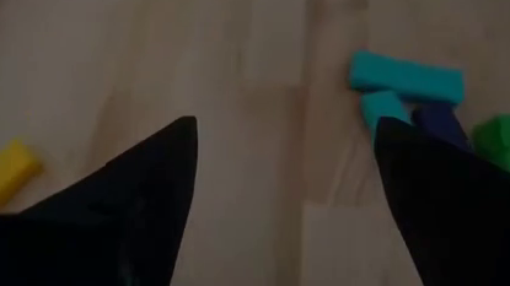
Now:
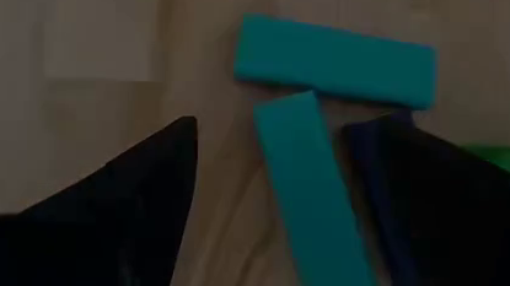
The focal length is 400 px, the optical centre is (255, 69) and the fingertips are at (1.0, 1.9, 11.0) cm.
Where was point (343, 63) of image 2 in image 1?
[410, 77]
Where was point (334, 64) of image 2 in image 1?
[406, 77]
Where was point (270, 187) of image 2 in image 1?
[371, 144]
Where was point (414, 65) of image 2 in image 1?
[450, 82]
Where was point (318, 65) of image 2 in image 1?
[397, 77]
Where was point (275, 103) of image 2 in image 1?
[373, 96]
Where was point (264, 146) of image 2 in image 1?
[367, 120]
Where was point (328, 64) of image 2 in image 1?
[402, 77]
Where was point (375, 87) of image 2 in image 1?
[429, 90]
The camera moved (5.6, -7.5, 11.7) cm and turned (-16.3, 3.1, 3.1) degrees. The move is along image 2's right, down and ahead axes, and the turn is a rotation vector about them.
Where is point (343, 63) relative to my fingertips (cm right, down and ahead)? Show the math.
In image 1: (410, 77)
Lens distortion: small
Corrected for the turn = (410, 77) rotated by (16.3, -3.1, -3.1) degrees = (388, -46)
Parallax in y = -46 - 63 = -109 px
Pixels from centre = -46 - 69 = -115 px
Depth = (focal length × move down - pixels from centre × move ahead) / parallax = (400 × (-7.5) - (-115) × 11.7) / (-109) = (-3000 - (-1345.5)) / (-109) = -1654.5 / (-109) = 15.2 cm
Right of the camera = (x - centre x) × depth / focal length = (343 - 255) × 15.2 / 400 = 3.3 cm
Down from the camera = (y - centre y) × depth / focal length = (63 - 69) × 15.2 / 400 = -0.2 cm
From the fingertips = (right, down, depth) - fingertips = (3.3, -0.2, 15.2) - (1.0, 1.9, 11.0) = (2.3, -2.1, 4.2) cm
Between the fingers? no
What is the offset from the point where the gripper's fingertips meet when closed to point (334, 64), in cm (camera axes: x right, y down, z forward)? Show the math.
In image 1: (406, 77)
Lens distortion: small
Corrected for the turn = (406, 77) rotated by (16.3, -3.1, -3.1) degrees = (384, -46)
Parallax in y = -46 - 64 = -110 px
Pixels from centre = -46 - 69 = -115 px
Depth = (focal length × move down - pixels from centre × move ahead) / parallax = (400 × (-7.5) - (-115) × 11.7) / (-110) = (-3000 - (-1345.5)) / (-110) = -1654.5 / (-110) = 15.0 cm
Right of the camera = (x - centre x) × depth / focal length = (334 - 255) × 15.0 / 400 = 3.0 cm
Down from the camera = (y - centre y) × depth / focal length = (64 - 69) × 15.0 / 400 = -0.2 cm
From the fingertips = (right, down, depth) - fingertips = (3.0, -0.2, 15.0) - (1.0, 1.9, 11.0) = (2.0, -2.1, 4.0) cm
Between the fingers? no
